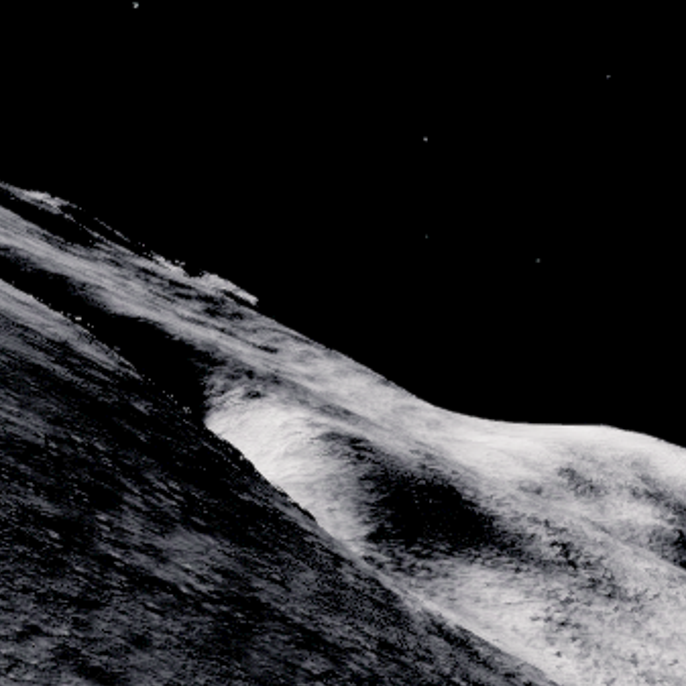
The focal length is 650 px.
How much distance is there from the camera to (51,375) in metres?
22.5

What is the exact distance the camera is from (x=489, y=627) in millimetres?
65186

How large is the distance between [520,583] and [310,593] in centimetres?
6885

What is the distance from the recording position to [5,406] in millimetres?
17101

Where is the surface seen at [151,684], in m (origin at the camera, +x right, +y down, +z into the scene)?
(-3.27, 5.77, 10.64)

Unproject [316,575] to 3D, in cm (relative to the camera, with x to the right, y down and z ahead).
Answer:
(-117, 864, 2444)

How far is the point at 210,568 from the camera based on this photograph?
1750 centimetres

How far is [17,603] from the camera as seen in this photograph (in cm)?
983

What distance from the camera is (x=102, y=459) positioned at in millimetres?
18915

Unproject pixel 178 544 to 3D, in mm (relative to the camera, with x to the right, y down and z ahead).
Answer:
(-4591, 5533, 17358)

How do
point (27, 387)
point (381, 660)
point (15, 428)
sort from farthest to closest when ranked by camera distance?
1. point (381, 660)
2. point (27, 387)
3. point (15, 428)

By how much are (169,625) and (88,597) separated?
2076 mm

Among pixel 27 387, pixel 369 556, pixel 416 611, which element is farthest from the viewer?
pixel 369 556

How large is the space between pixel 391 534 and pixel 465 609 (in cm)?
1386

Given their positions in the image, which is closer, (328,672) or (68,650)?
(68,650)

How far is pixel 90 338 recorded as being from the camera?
33582 mm

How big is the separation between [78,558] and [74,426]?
7.85m

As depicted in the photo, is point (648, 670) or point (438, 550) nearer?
point (648, 670)

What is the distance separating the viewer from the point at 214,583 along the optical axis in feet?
55.3

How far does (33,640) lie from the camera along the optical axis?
30.6 feet

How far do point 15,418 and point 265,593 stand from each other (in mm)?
8775

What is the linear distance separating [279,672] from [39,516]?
655 centimetres

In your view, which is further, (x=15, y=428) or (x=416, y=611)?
(x=416, y=611)
